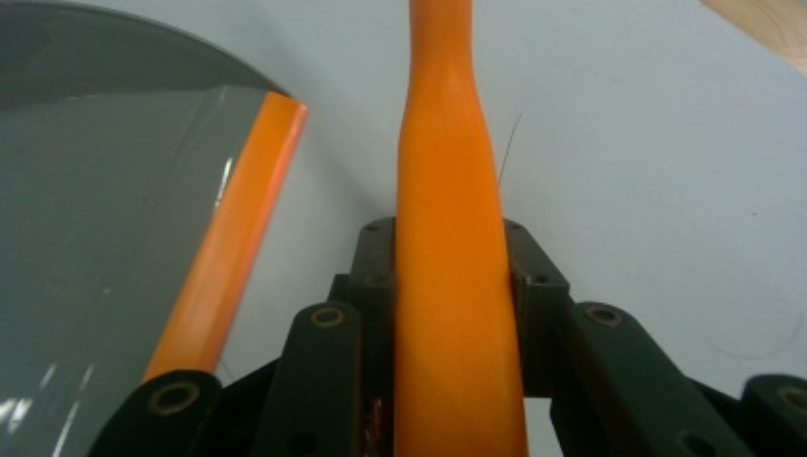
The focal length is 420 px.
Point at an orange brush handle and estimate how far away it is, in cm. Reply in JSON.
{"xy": [457, 370], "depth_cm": 7.2}
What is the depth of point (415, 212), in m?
0.090
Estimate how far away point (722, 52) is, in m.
0.218
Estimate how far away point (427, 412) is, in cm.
6.9
